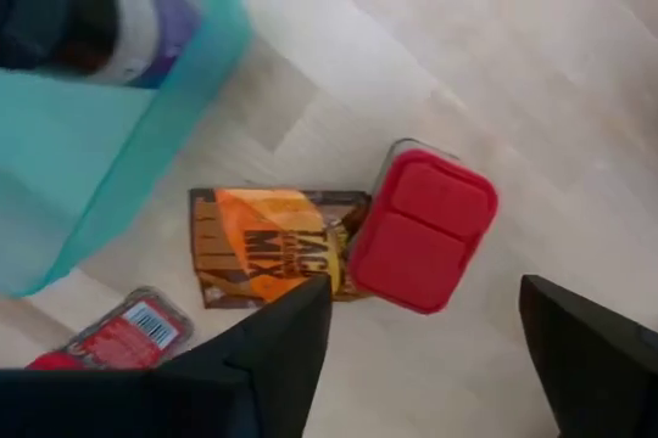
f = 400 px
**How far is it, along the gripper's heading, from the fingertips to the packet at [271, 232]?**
I'd say 11.8cm.

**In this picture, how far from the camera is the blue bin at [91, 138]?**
23.2cm, roughly.

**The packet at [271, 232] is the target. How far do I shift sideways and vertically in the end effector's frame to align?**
It's 8.0cm left and 3.2cm down.

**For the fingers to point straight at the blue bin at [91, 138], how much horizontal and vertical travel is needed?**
Correction is 18.8cm left and 2.0cm up.

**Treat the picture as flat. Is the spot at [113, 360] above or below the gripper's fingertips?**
In the picture, the spot at [113, 360] is below the gripper's fingertips.

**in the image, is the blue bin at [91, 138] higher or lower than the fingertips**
The blue bin at [91, 138] is higher in the image.

